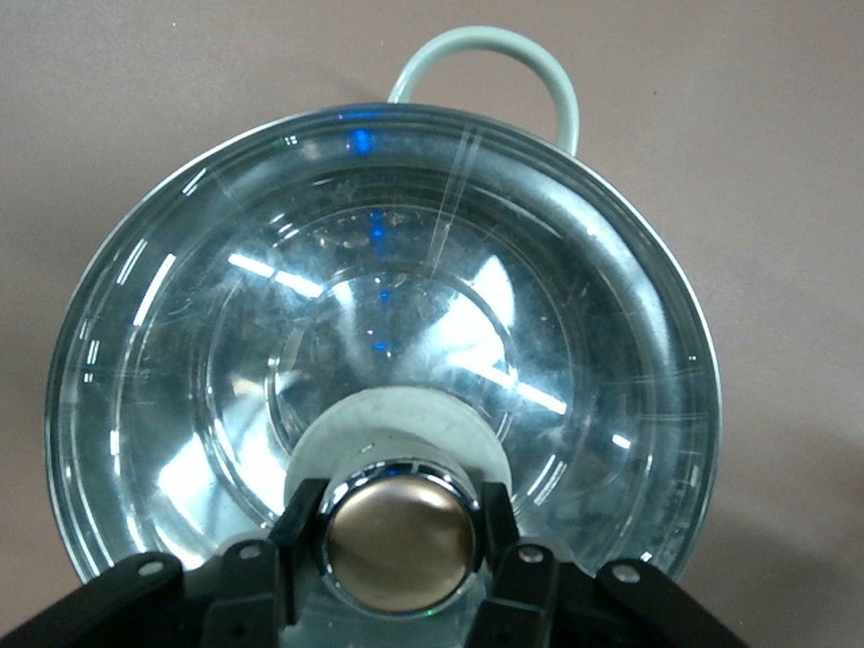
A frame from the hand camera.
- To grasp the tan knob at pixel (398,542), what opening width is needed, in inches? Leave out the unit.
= 1.4
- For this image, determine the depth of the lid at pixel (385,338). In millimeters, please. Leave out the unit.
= 207
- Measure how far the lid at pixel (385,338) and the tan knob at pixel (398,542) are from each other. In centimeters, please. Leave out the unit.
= 9.6
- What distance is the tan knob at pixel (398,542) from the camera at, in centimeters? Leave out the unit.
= 12.5
